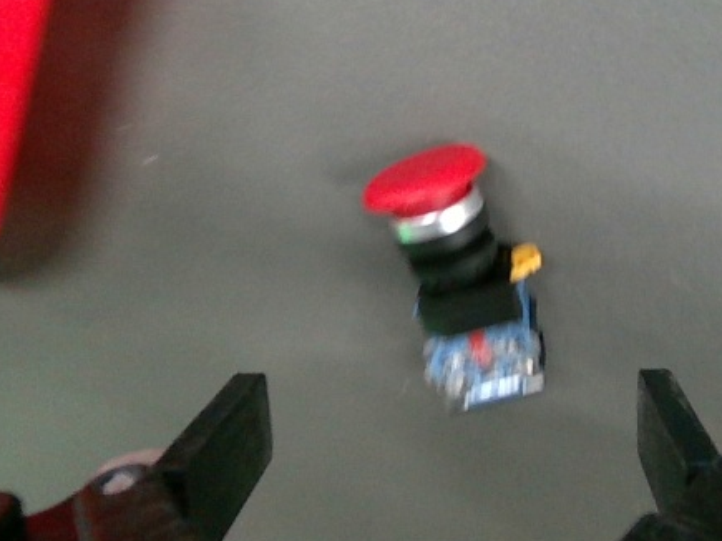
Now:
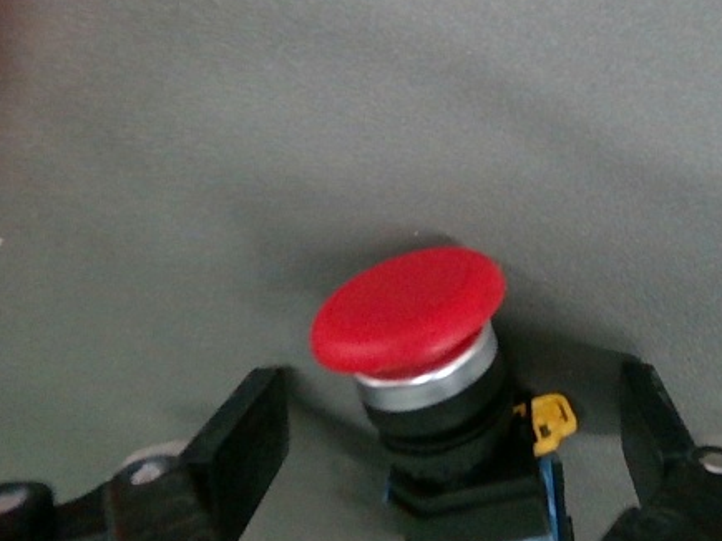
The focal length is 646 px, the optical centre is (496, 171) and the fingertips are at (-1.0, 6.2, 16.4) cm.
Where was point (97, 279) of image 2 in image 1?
[215, 182]
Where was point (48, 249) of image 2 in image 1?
[183, 163]
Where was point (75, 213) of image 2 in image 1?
[201, 136]
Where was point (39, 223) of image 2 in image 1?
[177, 144]
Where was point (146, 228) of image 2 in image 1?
[248, 143]
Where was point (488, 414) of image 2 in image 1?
[479, 244]
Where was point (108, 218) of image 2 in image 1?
[222, 138]
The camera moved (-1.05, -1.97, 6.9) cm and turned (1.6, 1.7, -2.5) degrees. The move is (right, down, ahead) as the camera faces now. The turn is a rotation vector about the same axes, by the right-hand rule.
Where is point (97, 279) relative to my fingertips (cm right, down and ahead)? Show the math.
In image 1: (215, 182)
Lens distortion: small
Without the rotation = (215, 182) rotated by (-1.6, -1.7, 2.5) degrees = (191, 187)
Disparity in x = 191 - 97 = 94 px
Pixels from centre = 191 - 496 = -305 px
Depth = (focal length × move right - pixels from centre × move ahead) / disparity = (646 × (-1.05) - (-305) × 6.9) / 94 = (-678.3 - (-2104.5)) / 94 = 1426.2 / 94 = 15.2 cm
Right of the camera ≈ -9.6 cm
Down from the camera ≈ 2.6 cm
Offset = (right, down, depth) - fingertips = (-9.6, 2.6, 15.2) - (-1.0, 6.2, 16.4) = (-8.6, -3.6, -1.2) cm
Between the fingers? no
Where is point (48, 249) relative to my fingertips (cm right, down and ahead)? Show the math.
In image 1: (183, 163)
Lens distortion: small
Without the rotation = (183, 163) rotated by (-1.6, -1.7, 2.5) degrees = (159, 167)
Disparity in x = 159 - 48 = 111 px
Pixels from centre = 159 - 496 = -337 px
Depth = (focal length × move right - pixels from centre × move ahead) / disparity = (646 × (-1.05) - (-337) × 6.9) / 111 = (-678.3 - (-2325.3)) / 111 = 1647 / 111 = 14.8 cm
Right of the camera ≈ -10.4 cm
Down from the camera ≈ 1.8 cm
Offset = (right, down, depth) - fingertips = (-10.4, 1.8, 14.8) - (-1.0, 6.2, 16.4) = (-9.4, -4.4, -1.6) cm
Between the fingers? no
